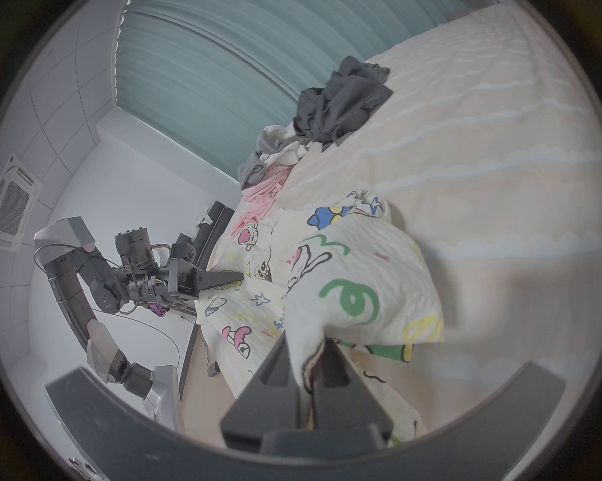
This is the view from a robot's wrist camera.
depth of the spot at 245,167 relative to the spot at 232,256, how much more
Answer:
7.7 inches.
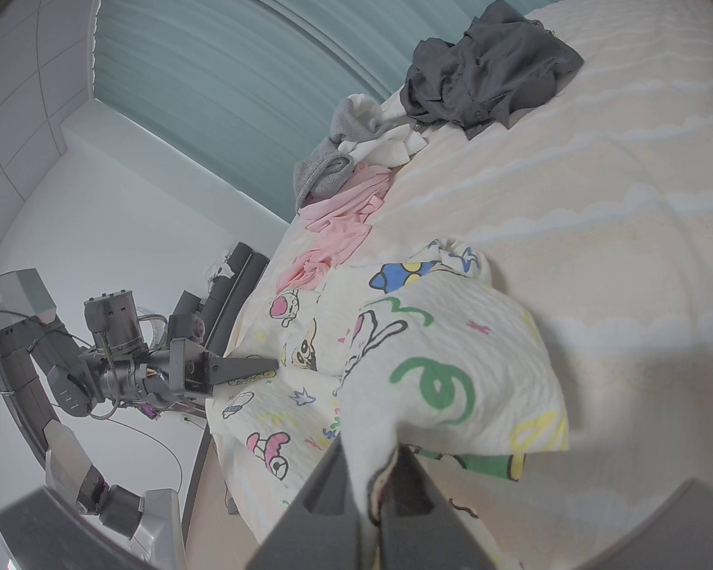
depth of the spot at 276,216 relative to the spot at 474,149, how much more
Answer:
81.4 inches.
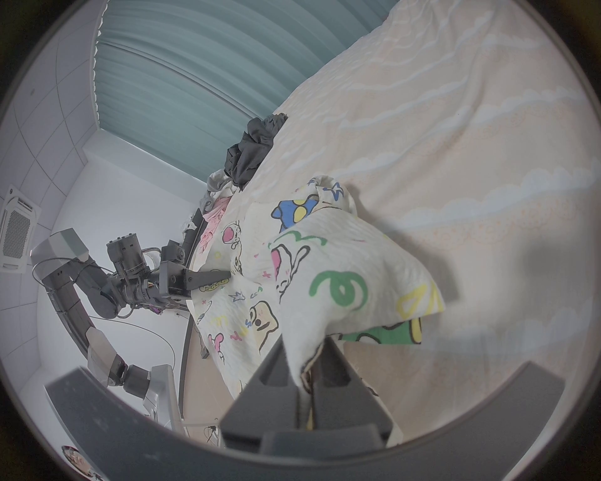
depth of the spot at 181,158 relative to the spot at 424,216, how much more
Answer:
71.3 inches.
